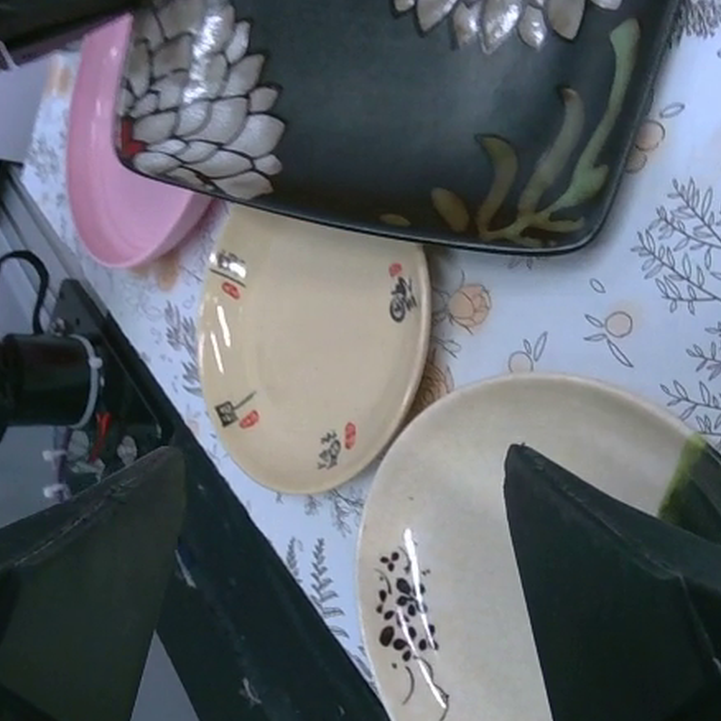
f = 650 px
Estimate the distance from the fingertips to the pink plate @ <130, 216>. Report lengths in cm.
About 32.8 centimeters from the pink plate @ <130, 216>.
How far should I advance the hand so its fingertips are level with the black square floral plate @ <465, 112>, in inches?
About 5.1 inches, forward only.
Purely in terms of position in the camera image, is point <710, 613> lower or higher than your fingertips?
In the camera image, point <710, 613> appears lower than the fingertips.
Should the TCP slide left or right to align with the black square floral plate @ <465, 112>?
Right for the black square floral plate @ <465, 112>.
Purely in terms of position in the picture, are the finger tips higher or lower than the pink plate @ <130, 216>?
The finger tips are lower in the picture.
